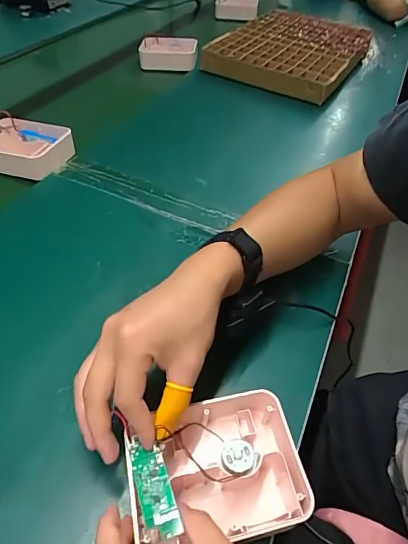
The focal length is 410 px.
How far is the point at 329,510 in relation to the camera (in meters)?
0.44

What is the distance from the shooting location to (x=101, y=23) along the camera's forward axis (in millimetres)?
1147

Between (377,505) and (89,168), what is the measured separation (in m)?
0.56

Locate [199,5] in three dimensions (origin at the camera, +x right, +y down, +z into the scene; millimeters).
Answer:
(-14, -824, 1248)

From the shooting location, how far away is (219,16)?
3.862 ft

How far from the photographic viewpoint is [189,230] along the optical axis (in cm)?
53.9

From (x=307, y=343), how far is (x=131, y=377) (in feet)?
0.74

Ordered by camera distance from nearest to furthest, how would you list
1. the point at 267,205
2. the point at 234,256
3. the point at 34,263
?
the point at 234,256, the point at 267,205, the point at 34,263

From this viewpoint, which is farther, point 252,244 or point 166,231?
point 166,231

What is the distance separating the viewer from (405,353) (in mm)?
1298

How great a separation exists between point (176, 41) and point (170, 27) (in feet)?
0.86

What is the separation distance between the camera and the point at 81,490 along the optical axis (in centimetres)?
33.5

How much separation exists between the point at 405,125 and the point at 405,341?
1.12 m

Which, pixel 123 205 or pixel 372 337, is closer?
pixel 123 205

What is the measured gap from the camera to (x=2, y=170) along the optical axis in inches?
23.77

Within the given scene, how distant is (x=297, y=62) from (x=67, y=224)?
621 millimetres

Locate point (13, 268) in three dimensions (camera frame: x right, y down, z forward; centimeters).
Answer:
(-21.9, -0.4, 47.1)

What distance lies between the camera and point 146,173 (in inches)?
39.72

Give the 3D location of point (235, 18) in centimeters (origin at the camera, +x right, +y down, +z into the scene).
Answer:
(9.3, -75.6, 120.2)

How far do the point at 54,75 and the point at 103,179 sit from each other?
0.75m

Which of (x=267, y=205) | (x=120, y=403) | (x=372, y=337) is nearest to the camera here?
(x=120, y=403)

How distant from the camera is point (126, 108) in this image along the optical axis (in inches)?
34.75

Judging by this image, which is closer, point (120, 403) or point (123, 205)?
point (120, 403)
